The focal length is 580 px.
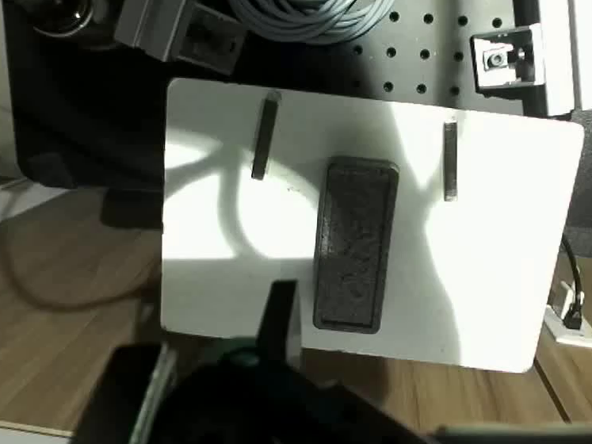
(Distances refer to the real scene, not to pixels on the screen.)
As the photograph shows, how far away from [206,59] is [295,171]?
10.8 cm

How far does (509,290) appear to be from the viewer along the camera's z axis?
0.430m

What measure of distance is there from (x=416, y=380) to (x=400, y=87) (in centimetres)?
43.1

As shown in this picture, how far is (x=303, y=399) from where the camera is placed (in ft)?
0.304

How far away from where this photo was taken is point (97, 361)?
2.345 feet

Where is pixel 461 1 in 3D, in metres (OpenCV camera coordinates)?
(0.125, -0.166, 0.433)

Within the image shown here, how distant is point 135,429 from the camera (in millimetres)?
94

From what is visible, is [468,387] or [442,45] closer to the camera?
[442,45]

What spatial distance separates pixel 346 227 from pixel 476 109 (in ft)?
0.465

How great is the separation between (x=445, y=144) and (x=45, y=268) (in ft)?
2.483

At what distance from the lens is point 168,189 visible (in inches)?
18.29

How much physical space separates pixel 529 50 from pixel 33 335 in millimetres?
665

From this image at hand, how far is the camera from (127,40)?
0.432 m

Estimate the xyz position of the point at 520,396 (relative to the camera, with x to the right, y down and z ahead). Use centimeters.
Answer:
(29.3, 22.9, 72.8)

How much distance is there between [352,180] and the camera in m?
0.421

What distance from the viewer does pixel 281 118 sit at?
437mm

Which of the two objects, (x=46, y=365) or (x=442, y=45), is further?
(x=46, y=365)

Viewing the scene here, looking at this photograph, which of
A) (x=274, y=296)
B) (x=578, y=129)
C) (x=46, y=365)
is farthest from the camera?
(x=46, y=365)

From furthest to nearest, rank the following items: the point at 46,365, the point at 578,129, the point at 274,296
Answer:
the point at 46,365 > the point at 578,129 > the point at 274,296

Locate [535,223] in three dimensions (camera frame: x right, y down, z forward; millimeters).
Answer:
(176, 1, 413)

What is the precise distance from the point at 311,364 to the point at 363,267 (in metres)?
0.361

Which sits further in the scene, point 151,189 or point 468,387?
point 468,387

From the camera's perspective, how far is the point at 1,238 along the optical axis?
1.069 meters
